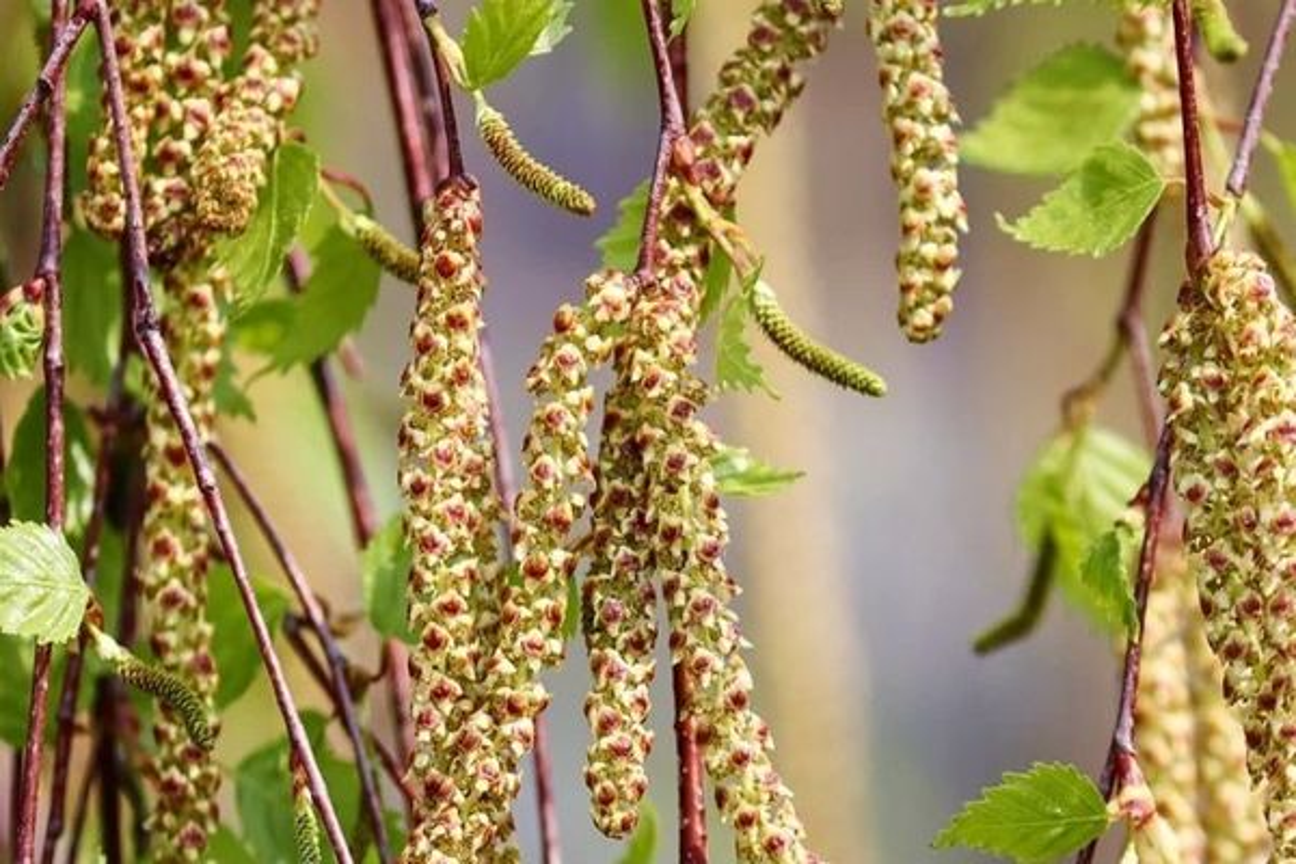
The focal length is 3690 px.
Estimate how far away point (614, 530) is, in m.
0.31
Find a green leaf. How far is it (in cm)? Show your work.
Location: (1078, 504)
Opposite edges: (1068, 597), (1089, 428)
Apparent size = √((1089 - 1068)² + (597 - 428)²) = 170 px
Actual size ≈ 2.1 cm
Depth = focal length · actual size / apparent size = 3690 · 2.1 / 170 = 45.6 cm
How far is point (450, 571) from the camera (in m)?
0.31
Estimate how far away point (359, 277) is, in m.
0.40
